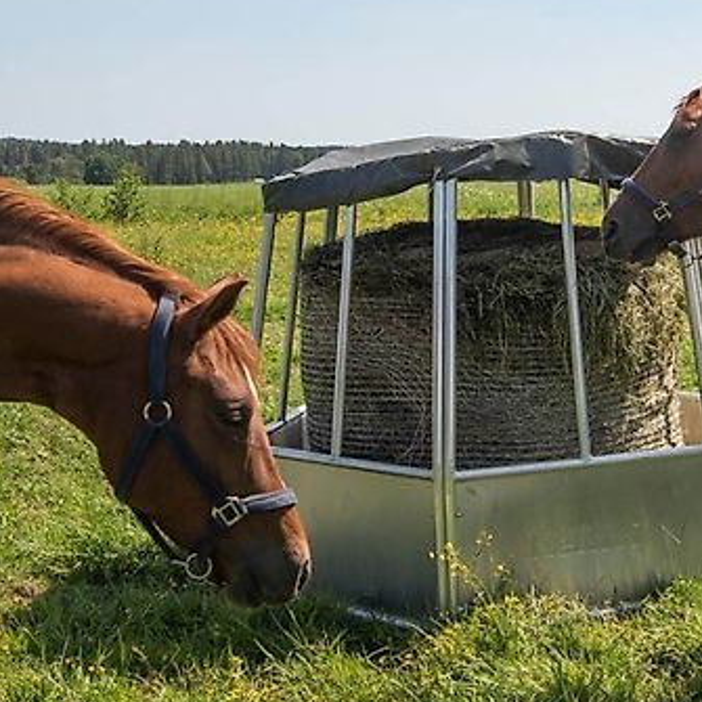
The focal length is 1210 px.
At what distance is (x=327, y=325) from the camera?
20.7 feet

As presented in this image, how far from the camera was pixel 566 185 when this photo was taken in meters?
5.62

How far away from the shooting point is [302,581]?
328cm

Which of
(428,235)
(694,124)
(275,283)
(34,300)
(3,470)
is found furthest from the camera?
(275,283)

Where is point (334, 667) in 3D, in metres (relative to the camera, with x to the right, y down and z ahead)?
(-0.06, 1.22, 4.93)

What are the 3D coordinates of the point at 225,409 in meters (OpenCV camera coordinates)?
(-0.32, 0.14, 3.14)

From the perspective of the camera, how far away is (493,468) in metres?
5.58

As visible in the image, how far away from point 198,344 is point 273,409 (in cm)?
535

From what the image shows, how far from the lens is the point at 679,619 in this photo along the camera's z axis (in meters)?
5.37

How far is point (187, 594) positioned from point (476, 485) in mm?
1493

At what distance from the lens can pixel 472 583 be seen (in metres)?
5.43

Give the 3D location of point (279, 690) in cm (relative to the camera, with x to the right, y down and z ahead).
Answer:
(-27, 126, 473)

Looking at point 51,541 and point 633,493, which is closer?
point 633,493

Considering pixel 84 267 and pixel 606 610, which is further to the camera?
pixel 606 610

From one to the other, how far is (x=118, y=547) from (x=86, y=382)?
11.6 feet

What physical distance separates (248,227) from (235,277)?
2921 centimetres

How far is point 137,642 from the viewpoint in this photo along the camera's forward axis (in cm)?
531

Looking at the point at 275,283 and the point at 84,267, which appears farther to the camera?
the point at 275,283

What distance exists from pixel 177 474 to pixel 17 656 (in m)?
2.41

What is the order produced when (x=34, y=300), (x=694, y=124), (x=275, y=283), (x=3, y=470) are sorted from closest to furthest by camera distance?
(x=34, y=300) < (x=694, y=124) < (x=3, y=470) < (x=275, y=283)

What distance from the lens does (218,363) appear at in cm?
318

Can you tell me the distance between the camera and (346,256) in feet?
18.7

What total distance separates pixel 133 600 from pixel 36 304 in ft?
9.45
